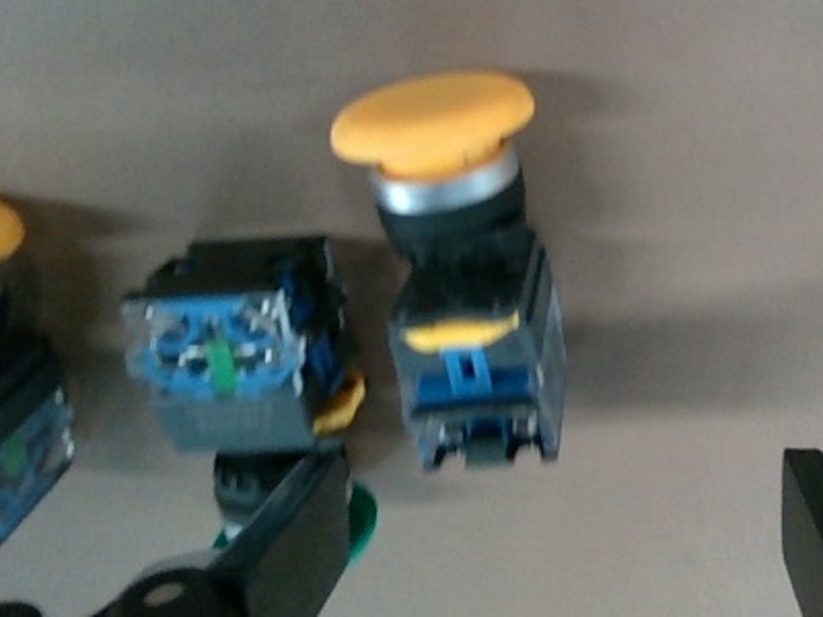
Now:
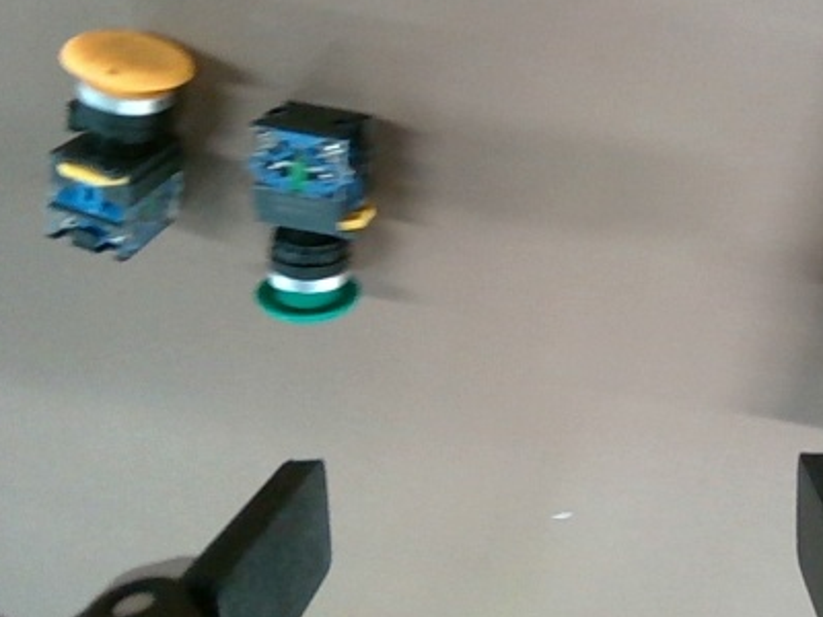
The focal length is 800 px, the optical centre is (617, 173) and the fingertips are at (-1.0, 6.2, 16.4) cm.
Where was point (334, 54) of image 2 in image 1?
[245, 154]
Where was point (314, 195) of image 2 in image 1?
[254, 393]
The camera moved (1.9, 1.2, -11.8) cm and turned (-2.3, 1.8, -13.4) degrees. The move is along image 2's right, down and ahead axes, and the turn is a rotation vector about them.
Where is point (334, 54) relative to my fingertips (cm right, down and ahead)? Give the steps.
Match in image 1: (245, 154)
Lens distortion: small
Without the rotation = (245, 154) rotated by (2.3, -1.8, 13.4) degrees = (231, 31)
Shift in x = 231 − 334 = -103 px
Pixels from centre = 231 − 617 = -386 px
Depth = (focal length × move right − pixels from centre × move ahead) / shift = (800 × 1.9 − (-386) × (-11.8)) / (-103) = (1520 − 4554.8) / (-103) = -3034.8 / (-103) = 29.5 cm
Right of the camera = (x − centre x) × depth / focal length = (334 − 617) × 29.5 / 800 = -10.4 cm
Down from the camera = (y − centre y) × depth / focal length = (54 − 173) × 29.5 / 800 = -4.4 cm
From the fingertips = (right, down, depth) − fingertips = (-10.4, -4.4, 29.5) − (-1.0, 6.2, 16.4) = (-9.4, -10.6, 13.1) cm
Between the fingers? no
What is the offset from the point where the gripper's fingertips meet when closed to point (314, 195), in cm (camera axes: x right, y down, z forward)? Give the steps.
Match in image 1: (254, 393)
Lens distortion: small
Without the rotation = (254, 393) rotated by (2.3, -1.8, 13.4) degrees = (189, 269)
Shift in x = 189 − 314 = -125 px
Pixels from centre = 189 − 617 = -428 px
Depth = (focal length × move right − pixels from centre × move ahead) / shift = (800 × 1.9 − (-428) × (-11.8)) / (-125) = (1520 − 5050.4) / (-125) = -3530.4 / (-125) = 28.2 cm
Right of the camera = (x − centre x) × depth / focal length = (314 − 617) × 28.2 / 800 = -10.7 cm
Down from the camera = (y − centre y) × depth / focal length = (195 − 173) × 28.2 / 800 = 0.8 cm
From the fingertips = (right, down, depth) − fingertips = (-10.7, 0.8, 28.2) − (-1.0, 6.2, 16.4) = (-9.7, -5.4, 11.8) cm
Between the fingers? no
